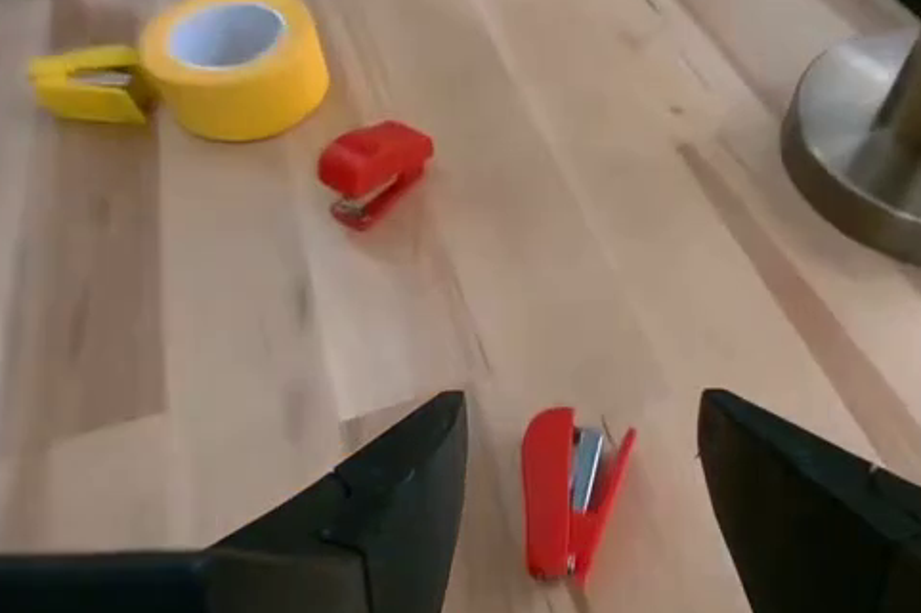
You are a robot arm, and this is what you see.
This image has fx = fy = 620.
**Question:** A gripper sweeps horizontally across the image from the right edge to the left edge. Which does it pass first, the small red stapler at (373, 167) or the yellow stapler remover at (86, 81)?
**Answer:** The small red stapler.

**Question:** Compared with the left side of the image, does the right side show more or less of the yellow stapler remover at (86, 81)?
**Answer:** Less.

